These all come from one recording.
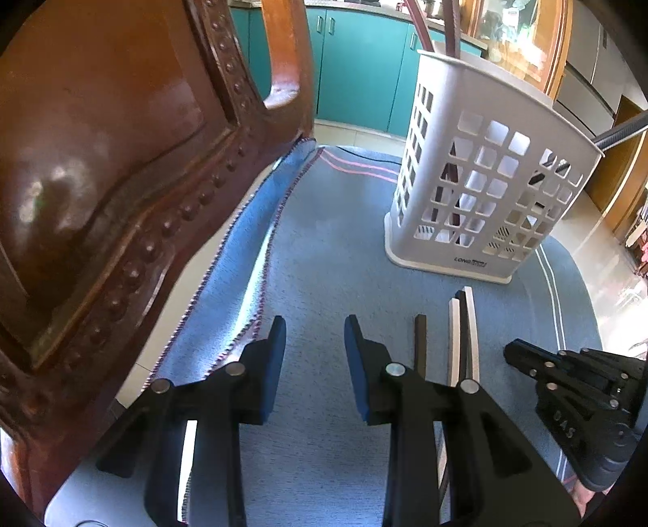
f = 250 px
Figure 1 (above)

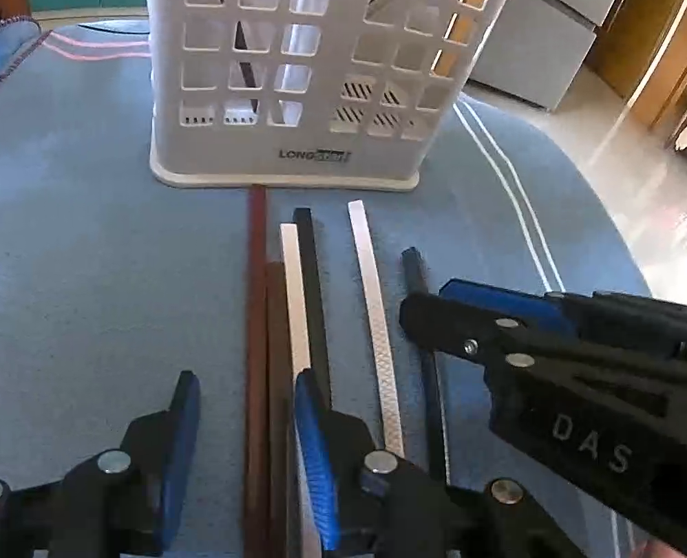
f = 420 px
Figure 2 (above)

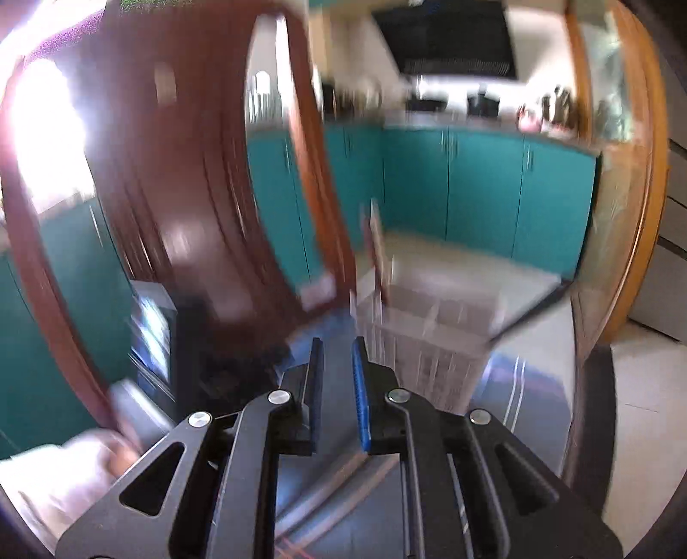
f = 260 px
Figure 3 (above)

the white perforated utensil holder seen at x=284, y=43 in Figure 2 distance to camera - 0.135 m.
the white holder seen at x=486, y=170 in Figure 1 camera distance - 0.114 m.
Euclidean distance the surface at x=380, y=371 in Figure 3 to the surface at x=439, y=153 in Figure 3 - 1.481 m.
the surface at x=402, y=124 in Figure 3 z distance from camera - 1.309 m.
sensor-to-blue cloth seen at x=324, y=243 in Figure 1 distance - 0.194 m.
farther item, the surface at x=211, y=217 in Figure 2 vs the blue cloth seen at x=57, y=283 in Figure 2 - The surface at x=211, y=217 in Figure 2.
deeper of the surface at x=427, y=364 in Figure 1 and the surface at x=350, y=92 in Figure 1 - The surface at x=350, y=92 in Figure 1.
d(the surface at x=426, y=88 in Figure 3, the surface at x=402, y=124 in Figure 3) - 0.540 m.
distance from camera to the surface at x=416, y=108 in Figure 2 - 0.175 m.
